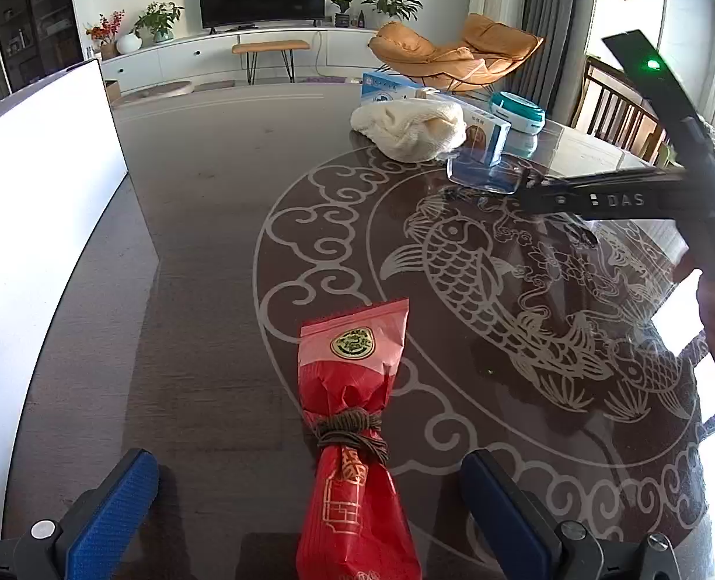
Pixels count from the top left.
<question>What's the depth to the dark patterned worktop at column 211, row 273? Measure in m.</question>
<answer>0.166 m.</answer>
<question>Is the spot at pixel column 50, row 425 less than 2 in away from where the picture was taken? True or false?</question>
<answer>False</answer>
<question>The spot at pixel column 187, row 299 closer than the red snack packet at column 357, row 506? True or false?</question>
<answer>False</answer>
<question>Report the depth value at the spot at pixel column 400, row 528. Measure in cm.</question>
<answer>7.8 cm, roughly.</answer>
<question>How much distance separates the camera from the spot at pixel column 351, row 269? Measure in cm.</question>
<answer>Maybe 17.8 cm.</answer>
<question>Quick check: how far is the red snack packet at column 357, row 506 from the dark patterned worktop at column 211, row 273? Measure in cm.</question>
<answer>Around 13.1 cm.</answer>
